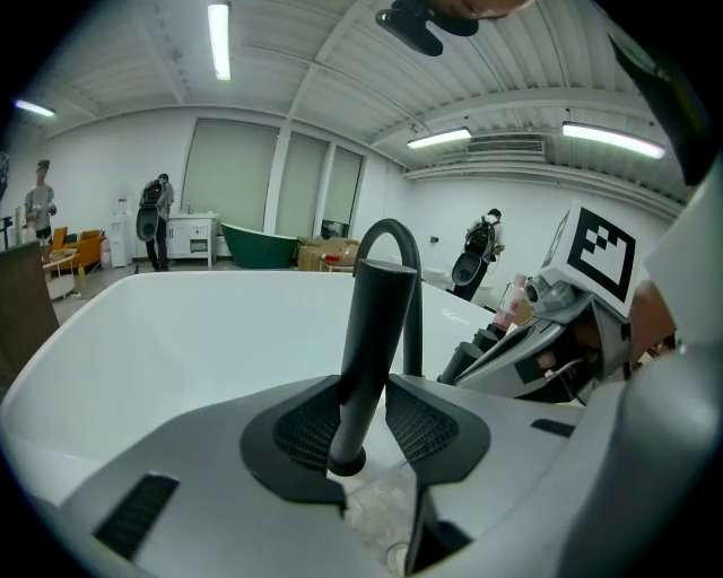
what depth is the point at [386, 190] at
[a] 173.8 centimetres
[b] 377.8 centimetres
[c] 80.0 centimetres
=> b
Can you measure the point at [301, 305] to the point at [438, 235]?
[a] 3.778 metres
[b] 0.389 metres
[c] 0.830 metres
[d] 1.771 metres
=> a
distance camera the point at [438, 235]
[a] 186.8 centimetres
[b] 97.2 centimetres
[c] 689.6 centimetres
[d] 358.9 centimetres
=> d
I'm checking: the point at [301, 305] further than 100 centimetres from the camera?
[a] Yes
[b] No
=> b
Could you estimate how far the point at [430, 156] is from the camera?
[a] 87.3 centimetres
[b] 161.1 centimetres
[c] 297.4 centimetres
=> c
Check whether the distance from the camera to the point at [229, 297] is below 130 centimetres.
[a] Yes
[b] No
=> a
